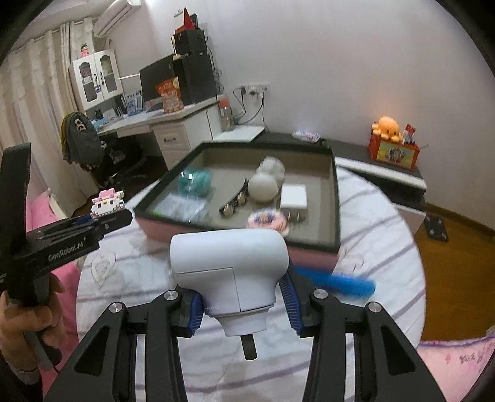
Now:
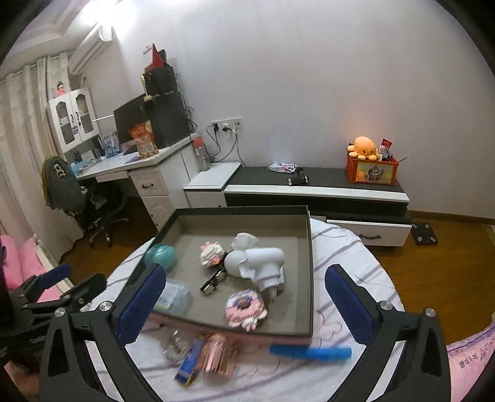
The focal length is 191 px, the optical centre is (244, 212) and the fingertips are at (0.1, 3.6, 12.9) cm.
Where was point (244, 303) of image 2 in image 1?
[266, 219]
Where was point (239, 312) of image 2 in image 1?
[261, 225]
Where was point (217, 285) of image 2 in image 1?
[237, 207]
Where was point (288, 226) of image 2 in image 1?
[313, 166]
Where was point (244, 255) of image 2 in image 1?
[269, 177]
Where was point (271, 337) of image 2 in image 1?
[293, 249]
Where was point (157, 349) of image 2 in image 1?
[163, 268]
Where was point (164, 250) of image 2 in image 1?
[186, 173]
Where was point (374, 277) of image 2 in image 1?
[394, 223]
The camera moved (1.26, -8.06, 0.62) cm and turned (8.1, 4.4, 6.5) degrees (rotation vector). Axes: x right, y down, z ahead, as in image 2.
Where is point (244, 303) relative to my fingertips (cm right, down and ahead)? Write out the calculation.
Match in image 1: (266, 219)
Lens distortion: too large to triangulate
Estimated depth ≈ 23.6 cm
Right of the camera ≈ 0.0 cm
Down from the camera ≈ 12.2 cm
From the fingertips = (right, down, depth) − fingertips = (0.0, 12.2, 23.6) − (0.1, 3.6, 12.9) = (-0.1, 8.6, 10.7) cm
Would closing now pinch that exact spot? no
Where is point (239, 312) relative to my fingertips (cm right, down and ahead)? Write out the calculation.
Match in image 1: (261, 225)
Lens distortion: too large to triangulate
Estimated depth ≈ 22.5 cm
Right of the camera ≈ -0.6 cm
Down from the camera ≈ 13.0 cm
From the fingertips = (right, down, depth) − fingertips = (-0.6, 13.0, 22.5) − (0.1, 3.6, 12.9) = (-0.7, 9.4, 9.6) cm
Would closing now pinch that exact spot? no
